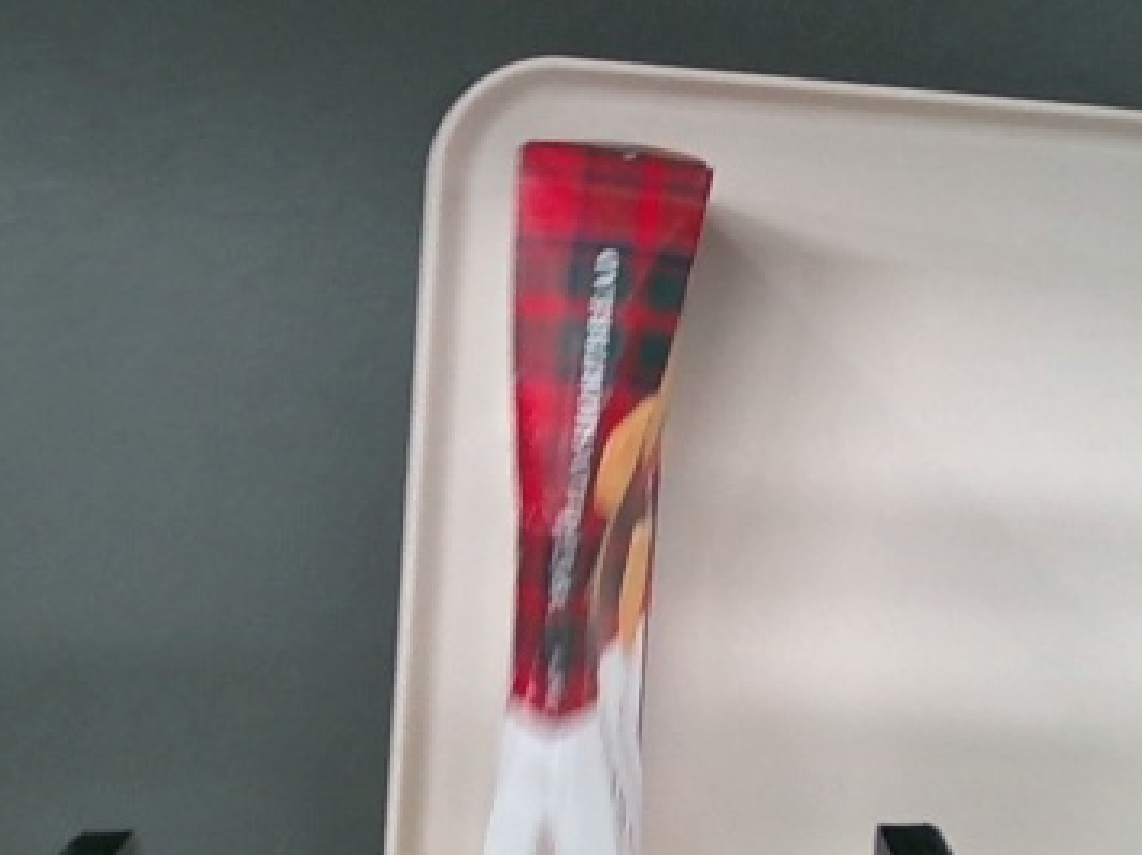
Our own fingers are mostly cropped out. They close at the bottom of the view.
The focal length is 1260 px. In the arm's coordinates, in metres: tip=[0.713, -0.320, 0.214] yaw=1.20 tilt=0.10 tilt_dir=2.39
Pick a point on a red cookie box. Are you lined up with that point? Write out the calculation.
Red cookie box: at (595, 488)
Going straight down, the gripper lands at: (515, 649)
Gap right in the image: about 0.018 m
Gap up in the image: about 0.035 m
Image right, in the arm's axes = (cos(yaw), sin(yaw)) = (cos(1.20), sin(1.20)) = (0.362, 0.932)
Image up, in the arm's axes = (-sin(yaw), cos(yaw)) = (-0.932, 0.362)
Move = gap right * image right + gap up * image up = 0.018 * (0.362, 0.932) + 0.035 * (-0.932, 0.362) = (-0.026, 0.029) m
New position = tip + move = (0.713, -0.320) + (-0.026, 0.029) = (0.687, -0.291) m
Distance to move = sqrt((-0.026)^2 + 0.029^2) = 0.039 m
Lined up (within 0.02 m)? 0.039 >= 0.02, so no
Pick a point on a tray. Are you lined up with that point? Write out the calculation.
Tray: at (1104, 553)
Going straight down, the gripper lands at: (515, 649)
Gap right in the image: about 0.174 m
Gap up in the image: about 0.001 m
Image right, in the arm's axes = (cos(yaw), sin(yaw)) = (cos(1.20), sin(1.20)) = (0.362, 0.932)
Image up, in the arm's axes = (-sin(yaw), cos(yaw)) = (-0.932, 0.362)
Move = gap right * image right + gap up * image up = 0.174 * (0.362, 0.932) + 0.001 * (-0.932, 0.362) = (0.062, 0.163) m
New position = tip + move = (0.713, -0.320) + (0.062, 0.163) = (0.775, -0.157) m
Distance to move = sqrt(0.062^2 + 0.163^2) = 0.174 m
Lined up (within 0.02 m)? 0.174 >= 0.02, so no
